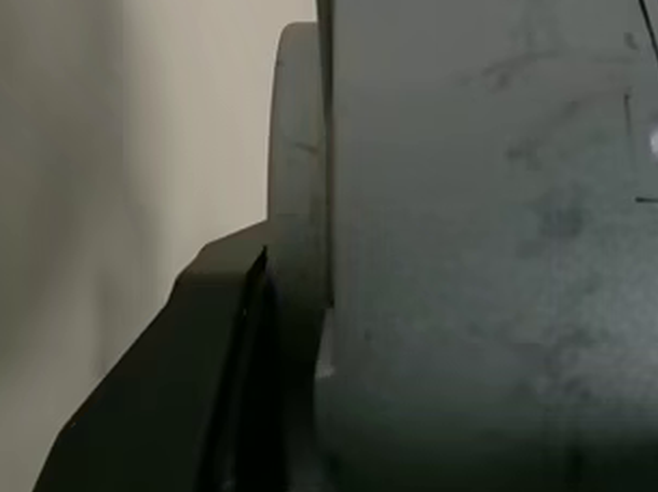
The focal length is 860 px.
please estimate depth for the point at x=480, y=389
0.066 m
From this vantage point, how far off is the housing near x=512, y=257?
0.066 m
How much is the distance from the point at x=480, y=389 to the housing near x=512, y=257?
0.010 m
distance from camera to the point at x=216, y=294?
0.077 m
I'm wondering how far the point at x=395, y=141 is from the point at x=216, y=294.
0.022 m
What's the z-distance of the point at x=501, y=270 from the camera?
0.066 m
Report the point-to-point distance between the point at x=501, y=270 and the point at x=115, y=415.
0.031 m
